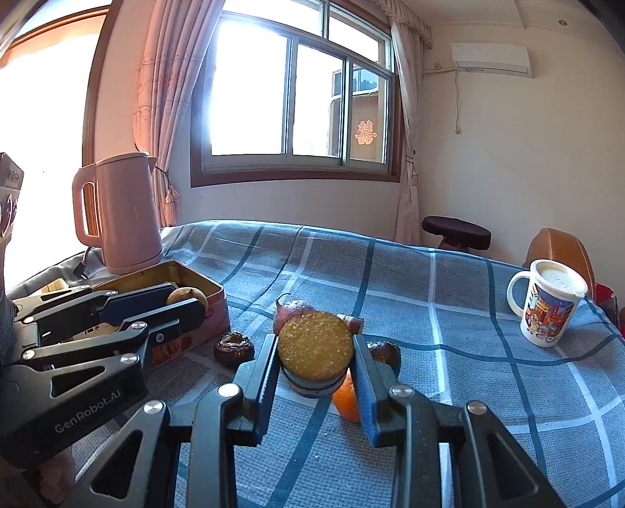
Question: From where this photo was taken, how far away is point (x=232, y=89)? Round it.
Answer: 46 in.

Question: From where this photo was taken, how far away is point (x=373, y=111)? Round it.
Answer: 79 in.

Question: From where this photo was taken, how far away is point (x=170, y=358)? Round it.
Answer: 8 in.

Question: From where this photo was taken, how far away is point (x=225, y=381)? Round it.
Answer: 8 in.

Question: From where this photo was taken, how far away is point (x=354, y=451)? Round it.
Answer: 5 in.

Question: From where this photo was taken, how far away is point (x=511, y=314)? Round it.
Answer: 12 in.

